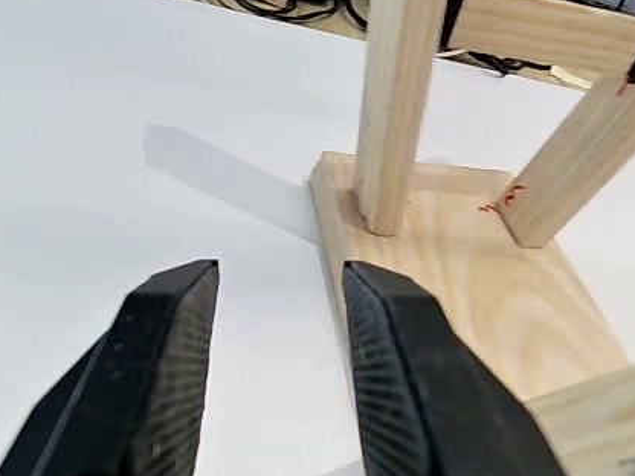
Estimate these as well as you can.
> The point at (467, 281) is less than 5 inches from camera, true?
No.
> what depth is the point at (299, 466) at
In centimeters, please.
Around 18.3 centimeters.
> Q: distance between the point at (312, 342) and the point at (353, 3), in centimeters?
Around 43.5 centimeters.
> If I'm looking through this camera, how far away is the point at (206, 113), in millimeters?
Around 320 millimeters.
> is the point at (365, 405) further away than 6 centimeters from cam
Yes.
